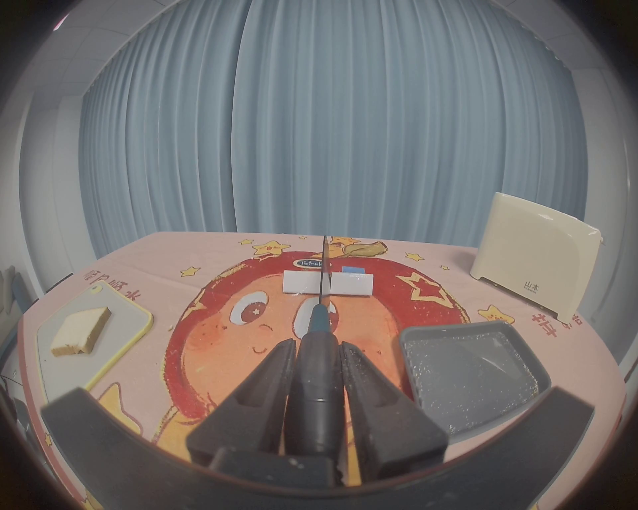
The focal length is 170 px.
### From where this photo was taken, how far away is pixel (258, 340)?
Approx. 15.2 cm.

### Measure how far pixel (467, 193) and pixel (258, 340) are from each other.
Approx. 117.2 cm.

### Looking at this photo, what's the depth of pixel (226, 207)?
Approx. 93.6 cm.

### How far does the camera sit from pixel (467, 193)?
Approx. 76.1 cm.

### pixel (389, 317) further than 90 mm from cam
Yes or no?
Yes.

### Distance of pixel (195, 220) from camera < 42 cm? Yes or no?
No.

